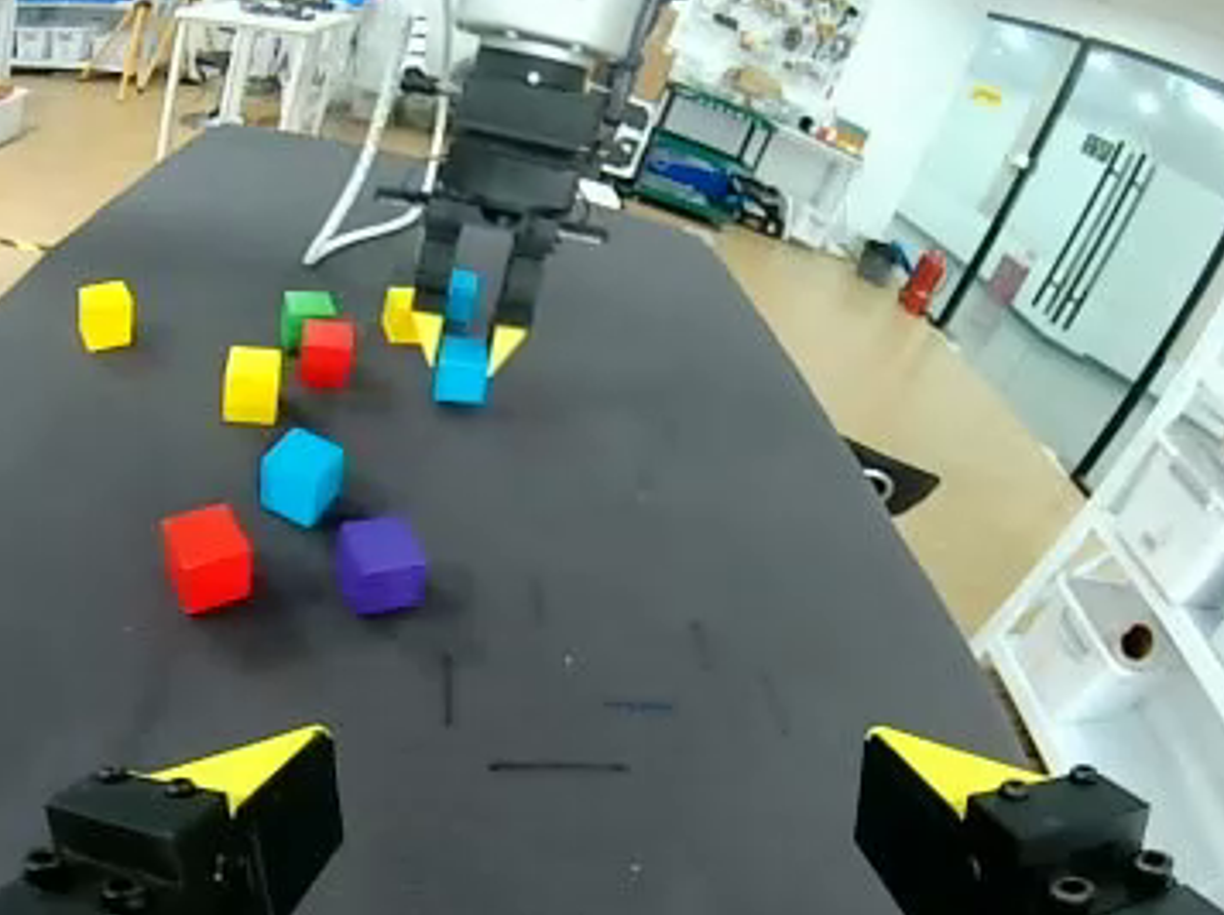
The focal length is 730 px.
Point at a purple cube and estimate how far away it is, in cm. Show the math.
Position in the image: (378, 553)
Opposite edges: (382, 519), (382, 611)
Span in pixels = 611 − 519 = 92 px
Real span ≈ 3.9 cm
Depth = focal length × real span ÷ span in pixels = 730 × 3.9 ÷ 92 = 30.9 cm
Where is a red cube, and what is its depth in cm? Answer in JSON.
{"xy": [204, 543], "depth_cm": 25.3}
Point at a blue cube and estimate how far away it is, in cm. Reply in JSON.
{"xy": [303, 474], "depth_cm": 30.8}
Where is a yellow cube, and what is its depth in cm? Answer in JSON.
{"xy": [104, 303], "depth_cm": 34.5}
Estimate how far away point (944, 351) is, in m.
3.90
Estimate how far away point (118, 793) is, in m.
0.06
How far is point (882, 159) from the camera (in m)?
4.38
